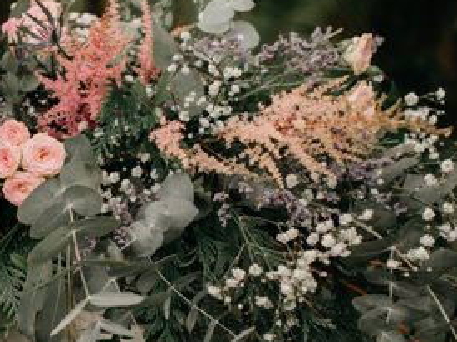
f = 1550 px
The range from the camera to the coral astilbe plume at (291, 133) is 1.44 meters.
The segment joining the coral astilbe plume at (291, 133) and the surface at (128, 173) has a length of 0.17 meters.
The camera is separated from the pink astilbe flower at (85, 72) by 1.48 meters.
Measured from the camera, the surface at (221, 55) is 1.50 meters away.
Seen from the camera, the surface at (57, 216) lies at a depth of 1.41 meters.
The camera sees the surface at (128, 173) at a depth of 1.51 meters.
The surface at (4, 27) is at a depth of 1.56 meters.
